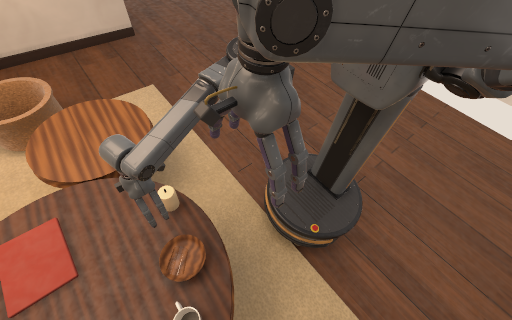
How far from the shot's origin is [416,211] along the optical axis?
5.727 feet

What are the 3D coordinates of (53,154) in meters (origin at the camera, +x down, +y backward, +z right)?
(-0.029, -1.291, -1.085)

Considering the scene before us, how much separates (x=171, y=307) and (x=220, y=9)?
382.8cm

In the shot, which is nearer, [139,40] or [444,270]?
[444,270]

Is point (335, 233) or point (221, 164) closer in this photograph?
point (335, 233)

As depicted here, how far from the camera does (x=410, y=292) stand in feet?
4.647

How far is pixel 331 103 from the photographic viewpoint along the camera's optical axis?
2.417m

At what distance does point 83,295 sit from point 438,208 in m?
2.176

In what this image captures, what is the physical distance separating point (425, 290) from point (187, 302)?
138.9 cm

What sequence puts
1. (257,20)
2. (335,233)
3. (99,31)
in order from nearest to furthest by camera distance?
(257,20) < (335,233) < (99,31)

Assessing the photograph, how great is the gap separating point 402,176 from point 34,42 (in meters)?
3.661

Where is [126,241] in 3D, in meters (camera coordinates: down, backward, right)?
(0.345, -1.018, -0.547)

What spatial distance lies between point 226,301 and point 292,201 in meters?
0.676

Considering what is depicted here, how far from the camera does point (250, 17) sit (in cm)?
16.0

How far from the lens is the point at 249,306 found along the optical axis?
1299 mm

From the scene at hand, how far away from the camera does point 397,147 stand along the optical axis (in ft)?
6.946

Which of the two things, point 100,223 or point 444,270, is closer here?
point 100,223

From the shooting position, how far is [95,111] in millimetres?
1504

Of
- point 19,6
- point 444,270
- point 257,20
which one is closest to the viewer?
point 257,20

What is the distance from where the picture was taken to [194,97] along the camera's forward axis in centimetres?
63.9

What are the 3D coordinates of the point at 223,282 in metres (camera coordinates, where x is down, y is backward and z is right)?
(0.484, -0.951, -0.128)

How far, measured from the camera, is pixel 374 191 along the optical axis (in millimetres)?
1823

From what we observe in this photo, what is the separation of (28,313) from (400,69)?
144.5cm
